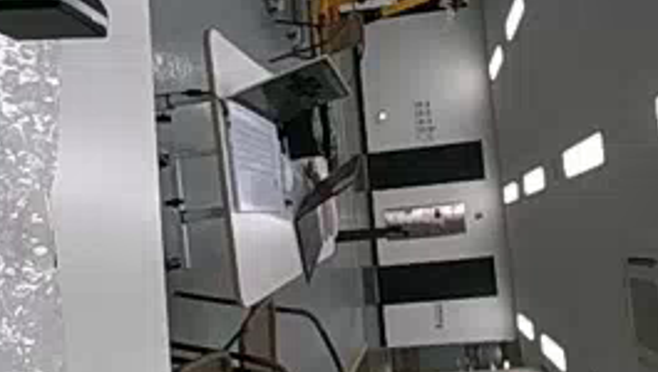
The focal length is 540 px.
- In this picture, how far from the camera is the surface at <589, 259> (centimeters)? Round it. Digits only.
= 479
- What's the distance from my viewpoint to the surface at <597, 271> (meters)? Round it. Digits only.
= 4.63
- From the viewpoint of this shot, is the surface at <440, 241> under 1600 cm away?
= yep
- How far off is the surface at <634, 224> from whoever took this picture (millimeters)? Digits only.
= 3814
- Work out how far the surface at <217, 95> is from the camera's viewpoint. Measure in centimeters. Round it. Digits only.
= 113
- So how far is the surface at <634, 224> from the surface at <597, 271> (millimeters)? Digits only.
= 958
